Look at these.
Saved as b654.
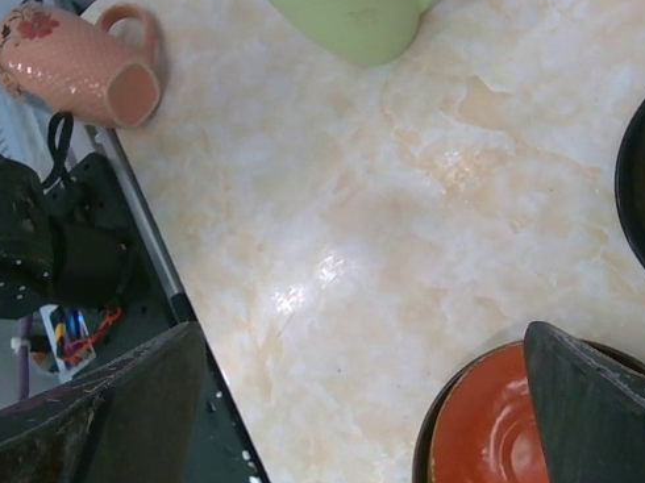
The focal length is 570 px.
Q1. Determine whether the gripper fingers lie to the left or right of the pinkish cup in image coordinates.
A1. right

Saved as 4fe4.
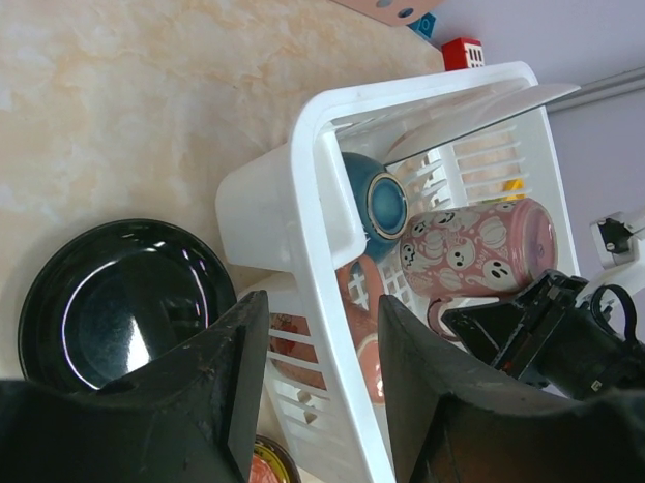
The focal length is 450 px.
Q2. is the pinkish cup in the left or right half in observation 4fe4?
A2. right

